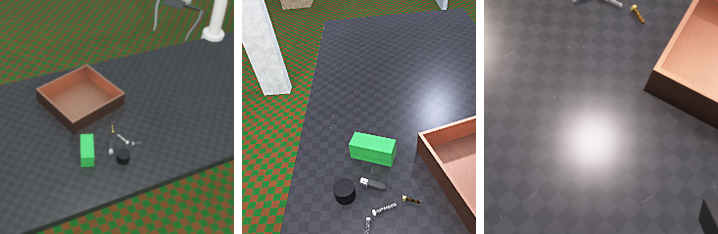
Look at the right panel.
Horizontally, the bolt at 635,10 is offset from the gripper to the right.
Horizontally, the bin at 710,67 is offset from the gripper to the right.
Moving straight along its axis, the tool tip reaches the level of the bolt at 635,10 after 35.4 centimeters.
